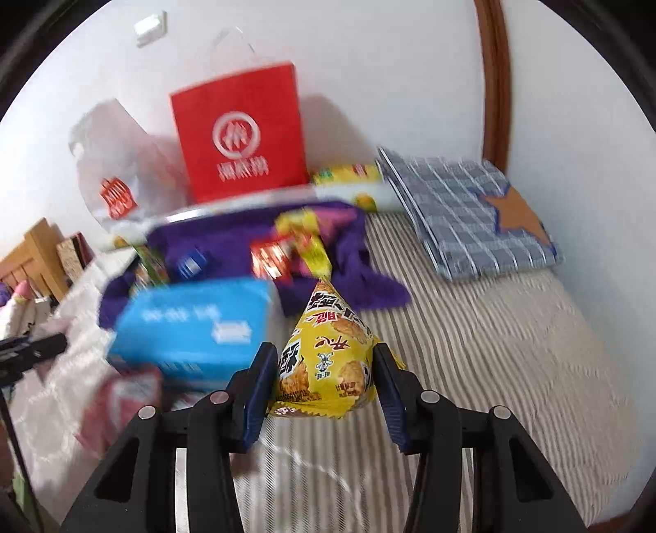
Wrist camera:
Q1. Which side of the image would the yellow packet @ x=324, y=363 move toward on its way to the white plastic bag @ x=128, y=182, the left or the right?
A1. Left

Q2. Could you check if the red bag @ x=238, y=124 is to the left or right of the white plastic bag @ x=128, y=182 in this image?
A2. Right

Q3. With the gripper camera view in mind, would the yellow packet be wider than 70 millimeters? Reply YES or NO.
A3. NO

